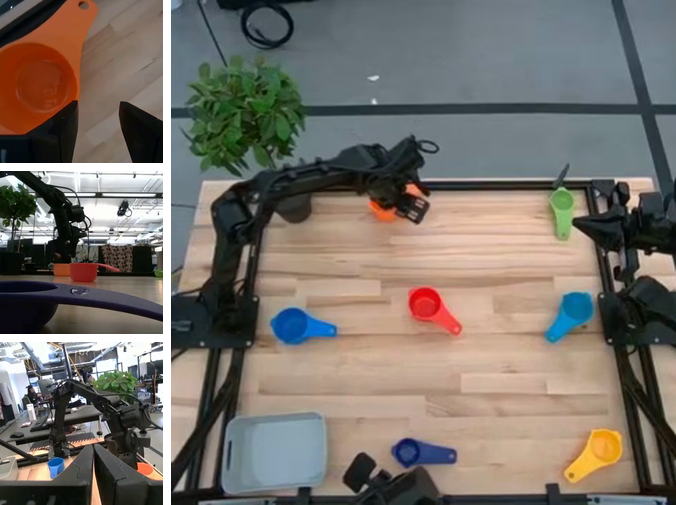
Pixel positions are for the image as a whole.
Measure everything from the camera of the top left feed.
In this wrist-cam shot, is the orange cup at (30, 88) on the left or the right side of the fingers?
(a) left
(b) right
a
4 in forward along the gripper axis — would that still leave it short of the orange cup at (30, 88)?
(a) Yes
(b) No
b
